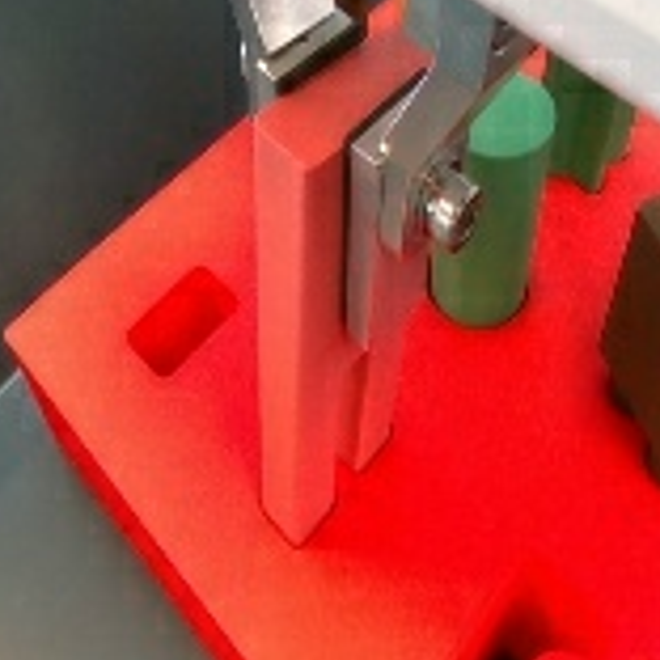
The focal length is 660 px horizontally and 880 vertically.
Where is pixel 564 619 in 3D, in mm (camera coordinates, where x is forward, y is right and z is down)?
(176, 64, 59)

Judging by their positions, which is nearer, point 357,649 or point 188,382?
point 357,649

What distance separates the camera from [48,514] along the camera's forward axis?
24.9 cm

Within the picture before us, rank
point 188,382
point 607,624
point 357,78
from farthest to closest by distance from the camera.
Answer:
1. point 188,382
2. point 607,624
3. point 357,78

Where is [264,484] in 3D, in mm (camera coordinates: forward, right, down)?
(180, -18, 32)

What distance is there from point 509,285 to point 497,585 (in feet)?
0.239

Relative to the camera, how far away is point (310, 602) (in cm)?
17.4

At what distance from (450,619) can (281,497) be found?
51mm

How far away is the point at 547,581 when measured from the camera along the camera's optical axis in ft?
0.579

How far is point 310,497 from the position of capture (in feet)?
0.576

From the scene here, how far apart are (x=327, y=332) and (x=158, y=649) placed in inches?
4.87

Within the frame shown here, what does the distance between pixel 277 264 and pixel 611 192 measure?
162 mm

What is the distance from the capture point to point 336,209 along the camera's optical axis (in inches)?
5.03

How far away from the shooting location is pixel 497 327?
21.7 cm

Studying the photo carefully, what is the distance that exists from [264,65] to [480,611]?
115mm

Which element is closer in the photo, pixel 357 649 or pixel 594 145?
pixel 357 649

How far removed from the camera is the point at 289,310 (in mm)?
139

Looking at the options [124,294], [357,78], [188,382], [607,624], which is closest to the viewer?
[357,78]

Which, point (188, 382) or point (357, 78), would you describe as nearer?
point (357, 78)

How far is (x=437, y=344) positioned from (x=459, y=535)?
0.052m

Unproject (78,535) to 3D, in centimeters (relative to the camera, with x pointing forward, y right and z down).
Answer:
(24.4, -9.5, 5.8)

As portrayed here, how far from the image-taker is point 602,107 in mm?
235

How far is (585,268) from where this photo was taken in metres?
0.229
